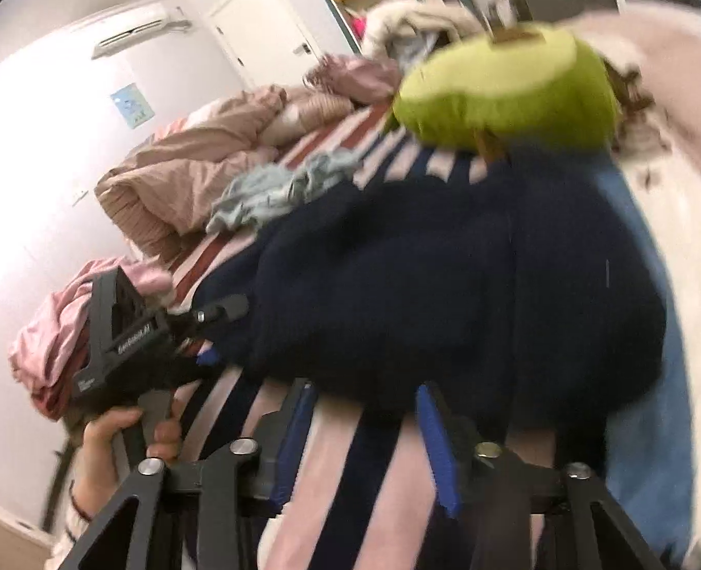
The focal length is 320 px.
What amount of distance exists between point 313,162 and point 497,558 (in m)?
0.595

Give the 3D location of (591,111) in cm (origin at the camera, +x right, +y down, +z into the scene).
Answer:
(25.5, -19.5, 23.1)

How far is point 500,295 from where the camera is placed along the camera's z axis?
0.565 feet

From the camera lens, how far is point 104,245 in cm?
178.3

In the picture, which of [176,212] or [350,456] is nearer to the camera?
[350,456]

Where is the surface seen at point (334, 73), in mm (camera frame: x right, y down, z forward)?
(-53, -648, 813)

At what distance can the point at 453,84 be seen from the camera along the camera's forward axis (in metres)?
0.341

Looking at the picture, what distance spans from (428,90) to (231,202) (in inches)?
15.36

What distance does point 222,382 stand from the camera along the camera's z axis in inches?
11.58

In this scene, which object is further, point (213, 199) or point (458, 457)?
point (213, 199)

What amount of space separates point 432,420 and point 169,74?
11.175 feet

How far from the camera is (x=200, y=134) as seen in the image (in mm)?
690

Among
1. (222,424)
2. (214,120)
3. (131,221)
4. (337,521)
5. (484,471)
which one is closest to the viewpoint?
(484,471)

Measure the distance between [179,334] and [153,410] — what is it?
0.076 metres

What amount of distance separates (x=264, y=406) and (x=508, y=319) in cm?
20.7

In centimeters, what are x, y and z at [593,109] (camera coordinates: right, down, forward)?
(25.8, -19.8, 22.8)

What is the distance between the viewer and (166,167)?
1.938ft

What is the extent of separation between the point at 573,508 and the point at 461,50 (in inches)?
19.50

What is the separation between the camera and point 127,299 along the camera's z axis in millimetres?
247

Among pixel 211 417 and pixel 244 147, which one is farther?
pixel 244 147

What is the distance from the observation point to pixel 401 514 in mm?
148

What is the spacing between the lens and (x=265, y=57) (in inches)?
104.38

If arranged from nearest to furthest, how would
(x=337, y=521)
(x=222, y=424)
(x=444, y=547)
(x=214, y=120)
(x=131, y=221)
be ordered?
(x=444, y=547) → (x=337, y=521) → (x=222, y=424) → (x=131, y=221) → (x=214, y=120)
